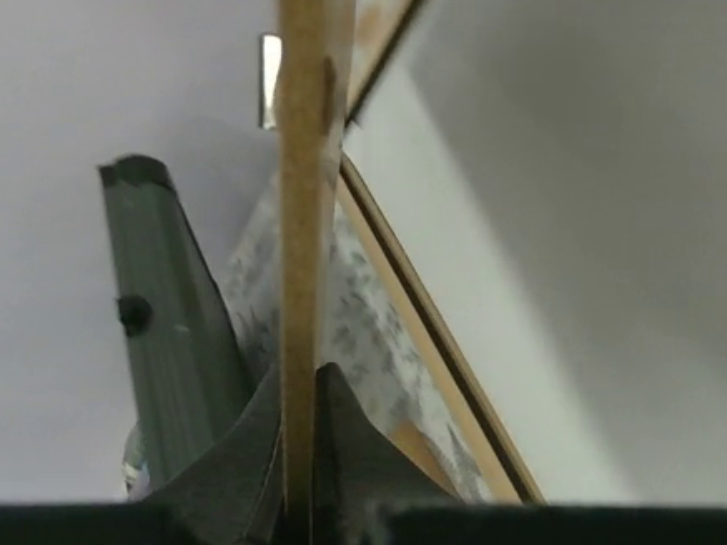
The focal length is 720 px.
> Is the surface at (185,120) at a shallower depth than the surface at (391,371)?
no
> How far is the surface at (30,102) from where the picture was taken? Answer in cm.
55.7 centimeters
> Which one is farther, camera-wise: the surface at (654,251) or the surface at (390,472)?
the surface at (654,251)
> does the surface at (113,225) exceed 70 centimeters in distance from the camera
no
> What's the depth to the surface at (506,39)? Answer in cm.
45.1 centimeters
